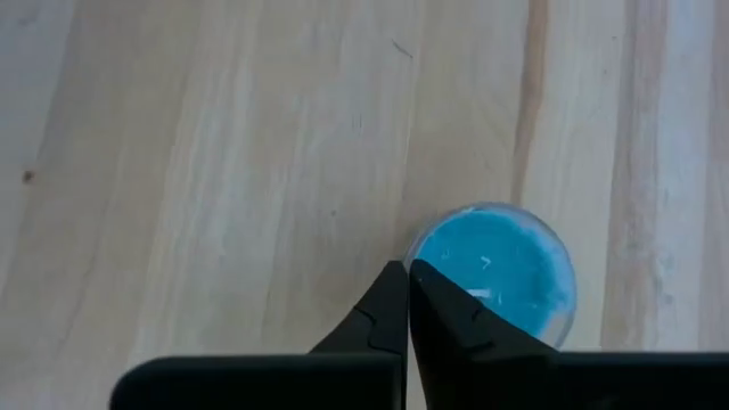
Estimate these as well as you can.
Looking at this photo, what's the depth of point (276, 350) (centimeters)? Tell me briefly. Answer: The camera is separated from point (276, 350) by 14.0 cm.
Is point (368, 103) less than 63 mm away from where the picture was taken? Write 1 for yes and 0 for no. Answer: 0
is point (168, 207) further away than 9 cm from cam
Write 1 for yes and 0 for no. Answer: 1
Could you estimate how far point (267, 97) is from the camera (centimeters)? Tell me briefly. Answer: The depth of point (267, 97) is 15.0 cm.
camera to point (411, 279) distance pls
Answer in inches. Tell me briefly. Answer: The camera is separated from point (411, 279) by 3.6 in.
